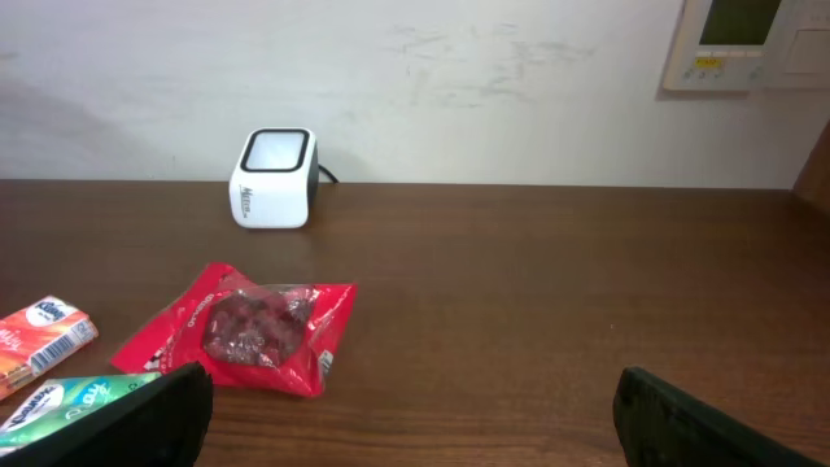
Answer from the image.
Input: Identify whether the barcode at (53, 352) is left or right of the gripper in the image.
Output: left
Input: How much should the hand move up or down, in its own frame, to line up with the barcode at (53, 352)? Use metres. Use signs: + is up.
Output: -0.139
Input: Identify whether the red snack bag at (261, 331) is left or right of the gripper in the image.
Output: left
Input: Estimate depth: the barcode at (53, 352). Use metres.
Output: 0.310
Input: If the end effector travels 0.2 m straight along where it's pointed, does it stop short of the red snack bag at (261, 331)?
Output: no
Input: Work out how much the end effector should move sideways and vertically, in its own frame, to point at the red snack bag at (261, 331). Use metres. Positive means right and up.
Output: [-0.104, -0.111]
